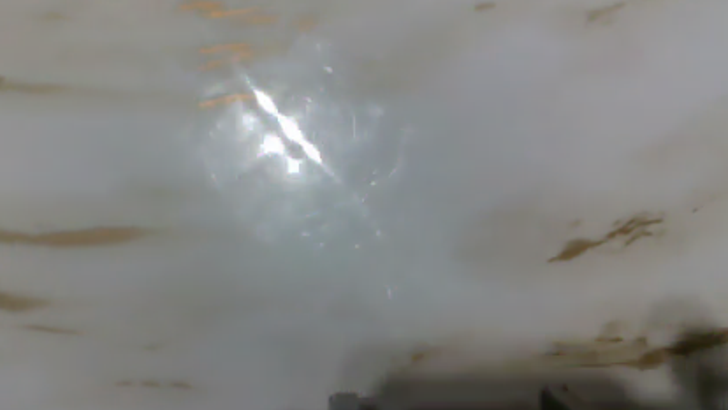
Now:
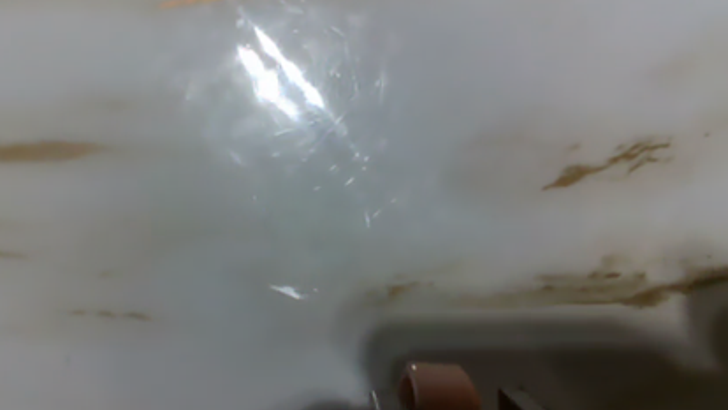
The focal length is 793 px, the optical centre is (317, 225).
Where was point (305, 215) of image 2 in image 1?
[330, 290]
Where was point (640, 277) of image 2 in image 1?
[642, 341]
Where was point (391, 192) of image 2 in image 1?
[408, 267]
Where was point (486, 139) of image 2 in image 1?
[493, 218]
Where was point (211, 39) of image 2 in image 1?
[242, 134]
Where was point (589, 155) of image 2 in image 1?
[590, 230]
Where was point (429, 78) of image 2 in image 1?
[440, 163]
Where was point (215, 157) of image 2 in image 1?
[247, 238]
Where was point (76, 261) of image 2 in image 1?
[122, 336]
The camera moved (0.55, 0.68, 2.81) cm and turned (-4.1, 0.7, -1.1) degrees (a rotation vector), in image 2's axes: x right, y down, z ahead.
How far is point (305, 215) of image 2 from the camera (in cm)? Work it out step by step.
Same point in image 1: (330, 290)
Lens distortion: small
Without the rotation = (330, 290) rotated by (4.1, -0.7, 1.1) degrees = (320, 233)
Shift in y = 233 - 215 = 18 px
Pixels from centre = 233 - 225 = 8 px
Depth = (focal length × move down - pixels from centre × move ahead) / shift = (793 × 0.68 - 8 × 2.81) / 18 = (539.24 - 22.48) / 18 = 516.76 / 18 = 28.7 cm
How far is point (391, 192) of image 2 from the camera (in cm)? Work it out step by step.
Same point in image 1: (408, 267)
Lens distortion: small
Without the rotation = (408, 267) rotated by (4.1, -0.7, 1.1) degrees = (398, 212)
Shift in y = 212 - 192 = 20 px
Pixels from centre = 212 - 225 = -13 px
Depth = (focal length × move down - pixels from centre × move ahead) / shift = (793 × 0.68 - (-13) × 2.81) / 20 = (539.24 - (-36.53)) / 20 = 575.77 / 20 = 28.8 cm
